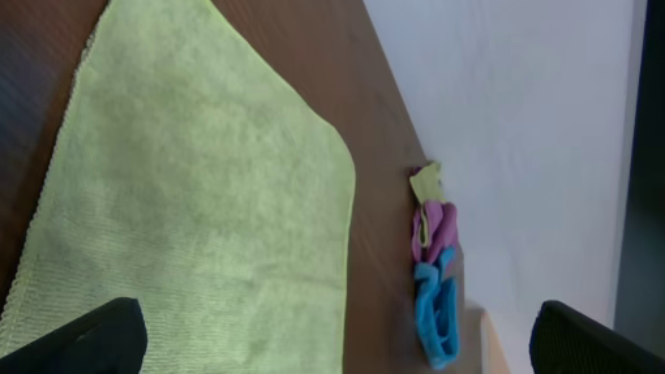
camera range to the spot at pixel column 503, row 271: 1.162 metres
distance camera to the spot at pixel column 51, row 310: 0.176 metres
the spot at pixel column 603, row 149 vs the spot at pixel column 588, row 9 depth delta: 0.196 metres
